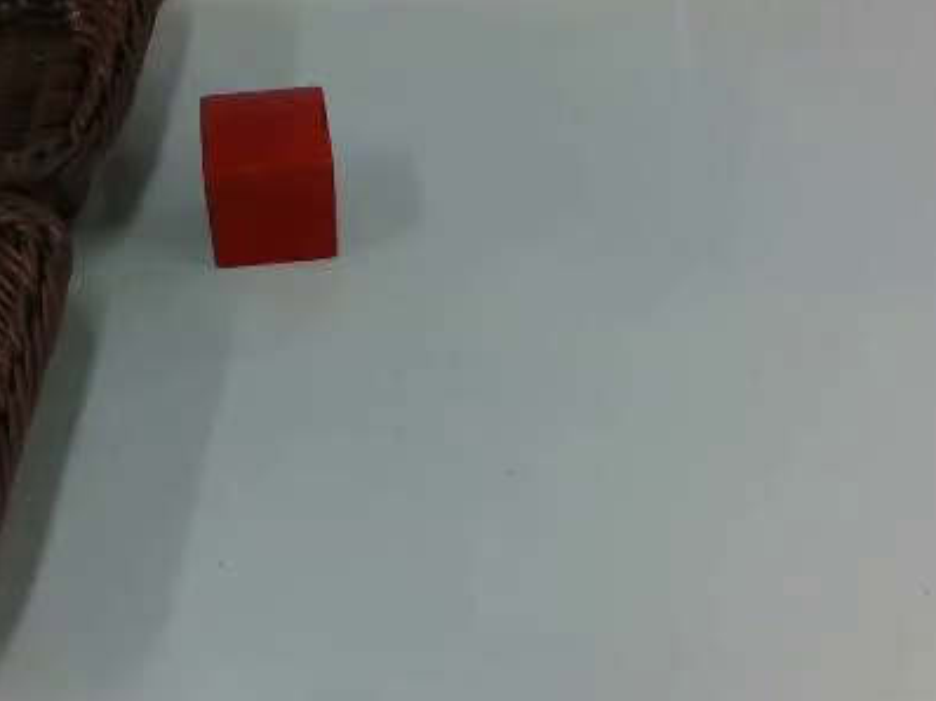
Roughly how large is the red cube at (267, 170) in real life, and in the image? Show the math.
Real span ≈ 6.6 cm
Edge pixels: (262, 93), (274, 262)
Apparent span = √((274 - 262)² + (262 - 93)²) = 169 px
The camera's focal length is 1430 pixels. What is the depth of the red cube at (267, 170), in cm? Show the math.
Depth = focal length · real span / apparent span = 1430 · 6.6 / 169 = 55.8 cm
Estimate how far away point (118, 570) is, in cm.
48.1
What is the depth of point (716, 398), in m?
0.52
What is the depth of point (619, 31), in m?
0.67
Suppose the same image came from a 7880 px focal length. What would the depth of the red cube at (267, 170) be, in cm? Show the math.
Depth = focal length · real span / apparent span = 7880 · 6.6 / 169 = 307.7 cm
